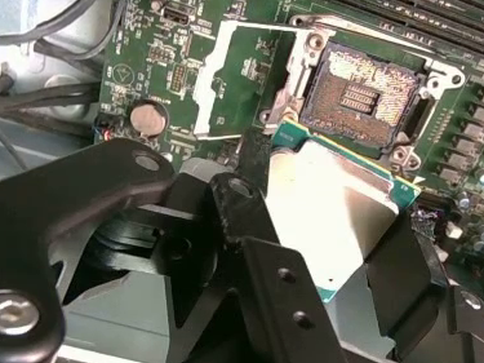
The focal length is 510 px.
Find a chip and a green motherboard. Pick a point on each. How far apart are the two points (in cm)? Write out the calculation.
Chip: at (363, 94), depth ≈ 29.0 cm
Green motherboard: at (466, 52), depth ≈ 27.7 cm
Offset across the image ≈ 5.8 cm
Depth offset = 29.0 - 27.7 = 1.3 cm
Straight-line distance = sqrt(offset across the image^2 + depth offset^2) = sqrt(5.8^2 + 1.3^2) = 5.9 cm
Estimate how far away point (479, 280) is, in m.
0.354
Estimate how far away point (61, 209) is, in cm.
8.3
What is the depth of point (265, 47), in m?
0.279
